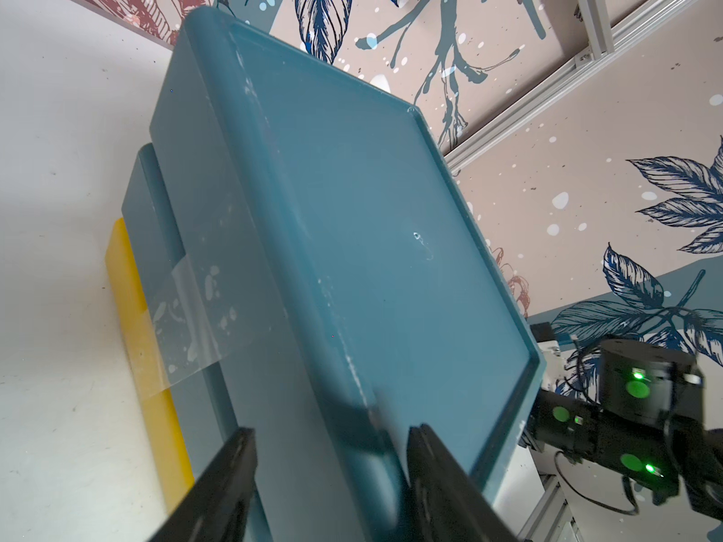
Give the depth of the point at (209, 349) relative to the camera. Measure in inches.

~5 in

Need the closer of the point at (36, 505) and the point at (609, 229) to the camera.

The point at (36, 505)

the point at (612, 69) further than 60 in from cam
(yes/no)

No

Measure the straight-line distance from the point at (209, 349) to the point at (26, 338). Measure in inches.

~7 in

What's the z-distance of the point at (523, 54) from the camera in inches?

~27 in

The point at (26, 338) nearer to the lens than the point at (224, 98)? (yes/no)

No

distance the point at (224, 98) and the point at (523, 54)
Measure in inches.

~32 in

